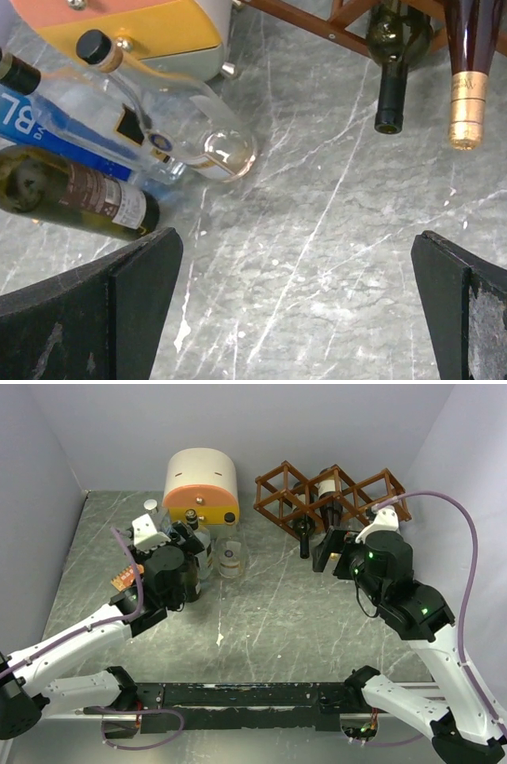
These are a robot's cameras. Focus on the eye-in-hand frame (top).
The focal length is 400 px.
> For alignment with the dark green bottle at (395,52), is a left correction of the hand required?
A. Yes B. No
B. No
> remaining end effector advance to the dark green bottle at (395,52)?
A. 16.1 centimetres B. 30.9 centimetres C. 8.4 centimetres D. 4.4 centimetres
B. 30.9 centimetres
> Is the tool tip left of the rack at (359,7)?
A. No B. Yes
B. Yes
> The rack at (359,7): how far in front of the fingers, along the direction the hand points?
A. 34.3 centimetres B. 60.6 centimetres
A. 34.3 centimetres
